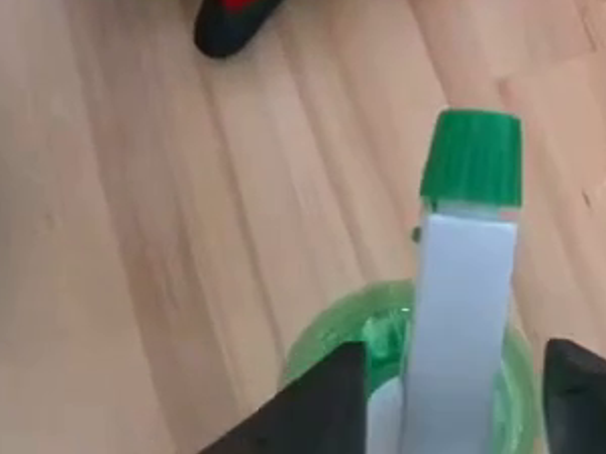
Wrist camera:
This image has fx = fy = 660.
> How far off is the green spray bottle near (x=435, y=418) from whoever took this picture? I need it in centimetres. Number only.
9.6
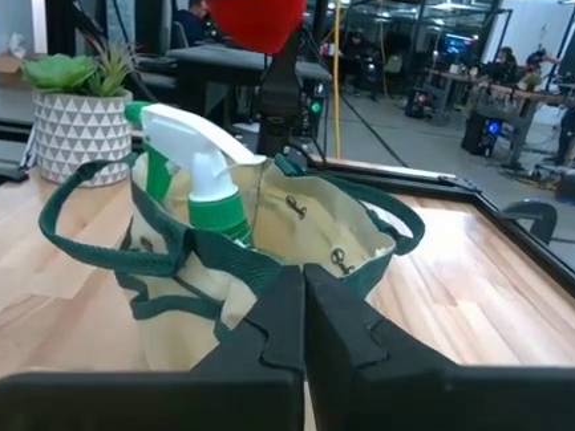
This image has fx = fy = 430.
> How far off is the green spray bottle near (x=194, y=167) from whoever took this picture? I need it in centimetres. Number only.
22.2
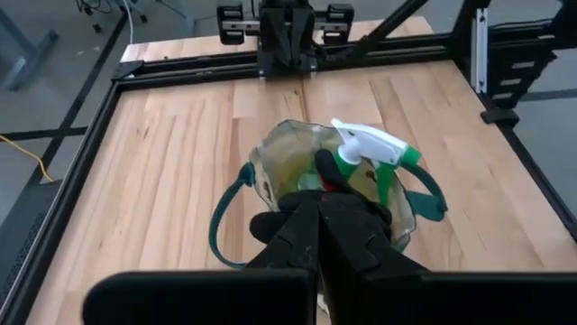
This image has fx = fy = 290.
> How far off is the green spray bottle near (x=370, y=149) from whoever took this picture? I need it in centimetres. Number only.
27.7
